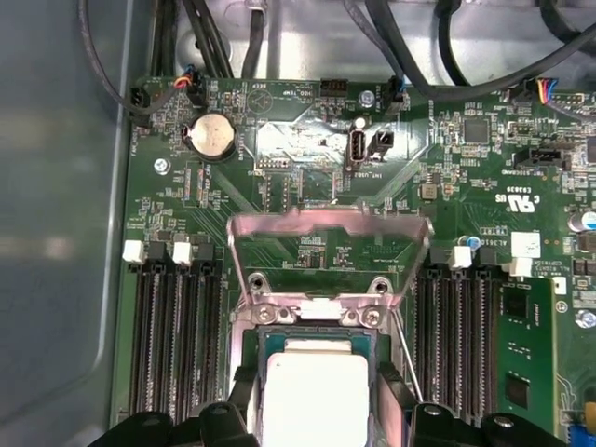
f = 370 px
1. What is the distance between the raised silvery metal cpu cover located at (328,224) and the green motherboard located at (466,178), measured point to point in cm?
~6.8 centimetres
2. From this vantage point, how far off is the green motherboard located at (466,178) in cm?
~17.0 centimetres
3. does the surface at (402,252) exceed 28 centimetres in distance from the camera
No
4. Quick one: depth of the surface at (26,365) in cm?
~11.4 centimetres
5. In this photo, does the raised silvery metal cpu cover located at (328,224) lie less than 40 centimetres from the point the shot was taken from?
Yes
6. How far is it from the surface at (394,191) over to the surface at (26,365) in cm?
~15.3 centimetres
